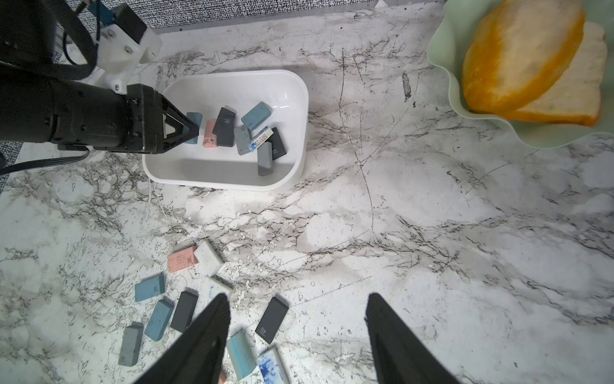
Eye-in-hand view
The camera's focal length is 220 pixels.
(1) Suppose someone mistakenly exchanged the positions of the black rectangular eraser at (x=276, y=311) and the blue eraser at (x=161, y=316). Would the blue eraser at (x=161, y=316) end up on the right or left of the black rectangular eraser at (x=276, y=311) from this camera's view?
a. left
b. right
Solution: b. right
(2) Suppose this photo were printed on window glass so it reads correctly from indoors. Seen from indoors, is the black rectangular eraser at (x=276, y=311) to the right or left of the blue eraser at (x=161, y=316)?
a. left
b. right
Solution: b. right
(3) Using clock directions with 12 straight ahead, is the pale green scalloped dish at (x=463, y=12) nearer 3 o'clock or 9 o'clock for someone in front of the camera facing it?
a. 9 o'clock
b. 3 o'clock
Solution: a. 9 o'clock
